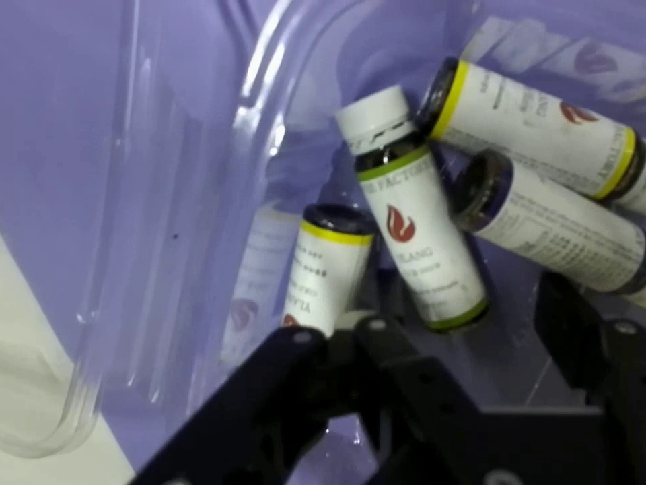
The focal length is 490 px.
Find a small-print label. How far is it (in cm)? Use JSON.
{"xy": [330, 253], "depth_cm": 15.3}
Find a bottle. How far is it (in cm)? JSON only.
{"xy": [483, 112], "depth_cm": 14.1}
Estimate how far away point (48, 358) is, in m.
0.198
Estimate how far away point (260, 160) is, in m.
0.170
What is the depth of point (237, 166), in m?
0.171
